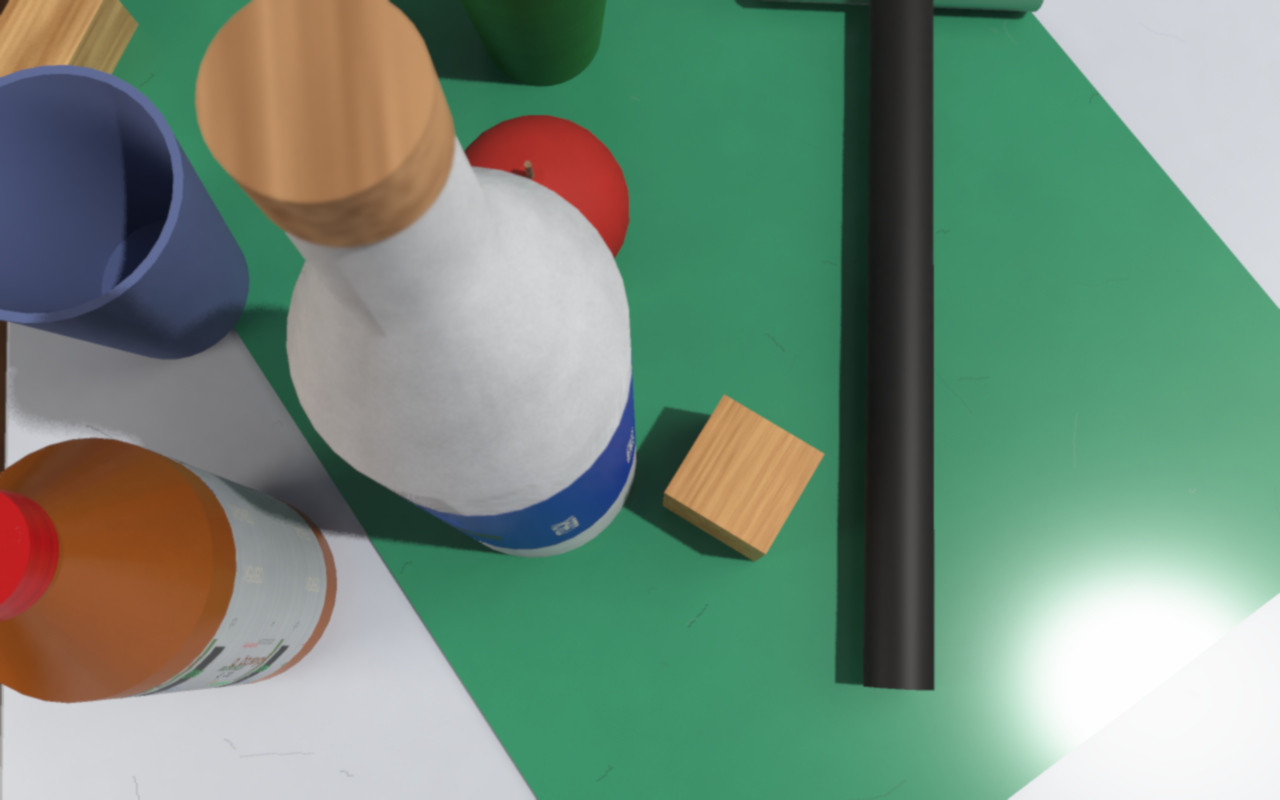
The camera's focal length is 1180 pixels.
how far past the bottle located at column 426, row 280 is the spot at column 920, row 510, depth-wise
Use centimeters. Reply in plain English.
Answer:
How much farther the spot at column 920, row 510 is than the bottle located at column 426, row 280 from the camera: 23.1 cm.
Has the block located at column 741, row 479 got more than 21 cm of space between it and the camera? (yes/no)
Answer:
Yes.
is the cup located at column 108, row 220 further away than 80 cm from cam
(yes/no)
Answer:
No.
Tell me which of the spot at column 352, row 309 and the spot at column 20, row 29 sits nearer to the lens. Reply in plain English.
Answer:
Comparing the spot at column 352, row 309 with the spot at column 20, row 29, the nearer to the camera is the spot at column 352, row 309.
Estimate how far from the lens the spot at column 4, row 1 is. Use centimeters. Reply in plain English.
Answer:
Relative to the camera, the spot at column 4, row 1 sits at a depth of 128.8 cm.
